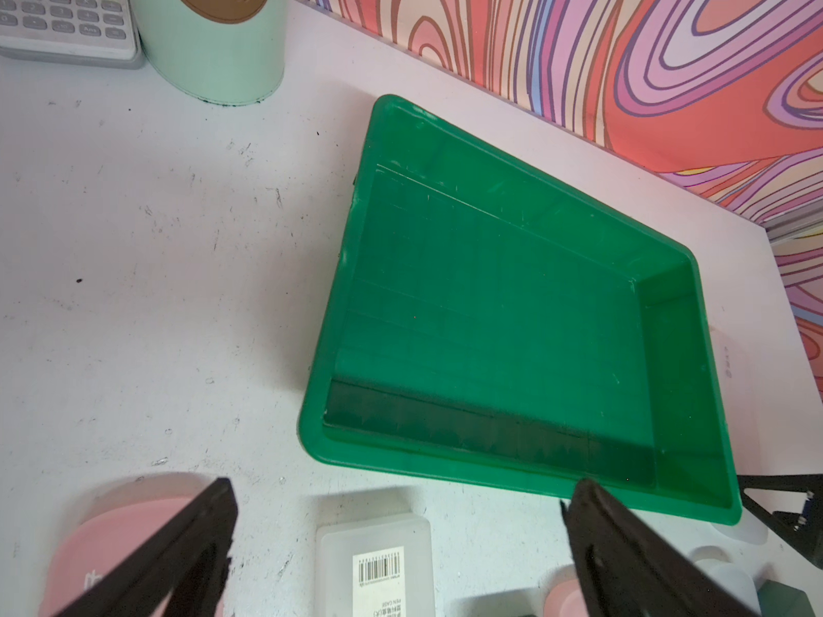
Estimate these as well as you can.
The calculator at <51, 31>: nearer than 20 inches to the end effector's fingertips?
Yes
